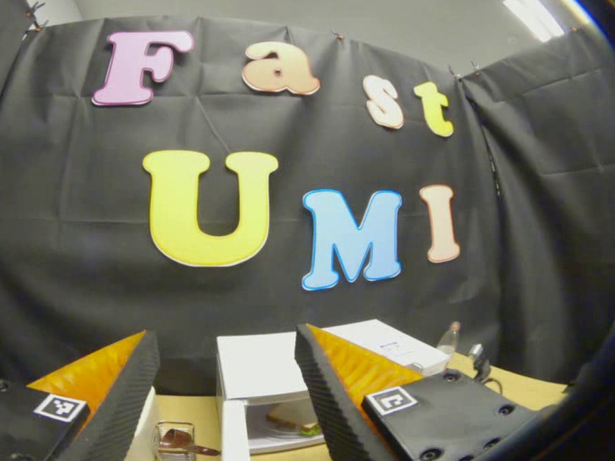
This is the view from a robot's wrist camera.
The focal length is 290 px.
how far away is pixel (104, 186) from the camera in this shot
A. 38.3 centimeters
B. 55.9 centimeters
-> B. 55.9 centimeters
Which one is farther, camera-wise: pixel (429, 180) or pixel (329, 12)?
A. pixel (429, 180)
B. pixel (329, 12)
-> B. pixel (329, 12)
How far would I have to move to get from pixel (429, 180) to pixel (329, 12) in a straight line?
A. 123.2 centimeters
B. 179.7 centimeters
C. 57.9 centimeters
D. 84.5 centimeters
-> B. 179.7 centimeters
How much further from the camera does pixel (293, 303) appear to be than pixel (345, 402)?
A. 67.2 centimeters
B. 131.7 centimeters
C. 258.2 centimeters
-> A. 67.2 centimeters
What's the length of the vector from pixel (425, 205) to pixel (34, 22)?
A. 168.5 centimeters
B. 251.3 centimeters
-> A. 168.5 centimeters
